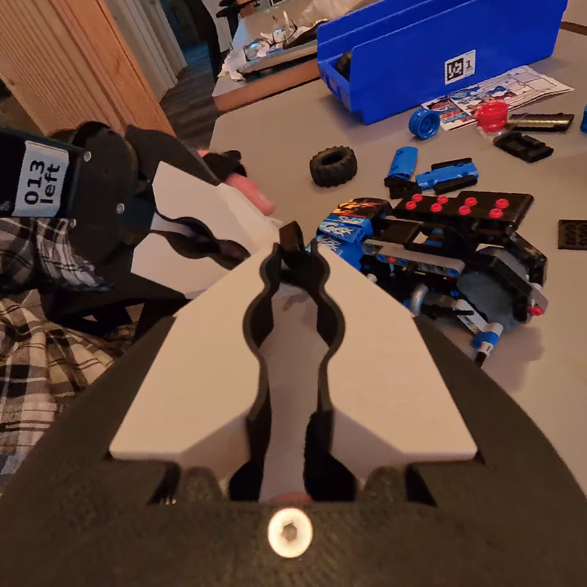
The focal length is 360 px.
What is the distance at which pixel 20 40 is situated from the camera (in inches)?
22.72

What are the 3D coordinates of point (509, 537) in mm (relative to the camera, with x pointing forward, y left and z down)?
(54, -31, 35)

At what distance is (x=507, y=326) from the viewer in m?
0.23

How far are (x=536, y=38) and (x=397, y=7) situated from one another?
0.23 metres

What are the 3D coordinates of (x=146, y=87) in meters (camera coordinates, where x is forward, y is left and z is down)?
(0.761, 0.312, -0.440)

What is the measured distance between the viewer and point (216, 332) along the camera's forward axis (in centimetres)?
8.9

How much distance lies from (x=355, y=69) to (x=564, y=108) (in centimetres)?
24.0

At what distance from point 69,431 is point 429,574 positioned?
0.205ft

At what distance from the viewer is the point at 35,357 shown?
0.26 meters

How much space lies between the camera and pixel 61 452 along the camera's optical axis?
0.06m

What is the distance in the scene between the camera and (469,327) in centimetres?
23.9

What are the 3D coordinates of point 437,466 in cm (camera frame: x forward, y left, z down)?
(6.3, -2.4, 2.9)

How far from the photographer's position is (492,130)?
40.0 cm

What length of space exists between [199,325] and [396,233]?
0.620 ft

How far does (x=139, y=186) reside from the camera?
193 millimetres

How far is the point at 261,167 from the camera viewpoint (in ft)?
1.73

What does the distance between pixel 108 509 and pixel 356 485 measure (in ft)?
0.57

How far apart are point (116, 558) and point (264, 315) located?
6.4 centimetres
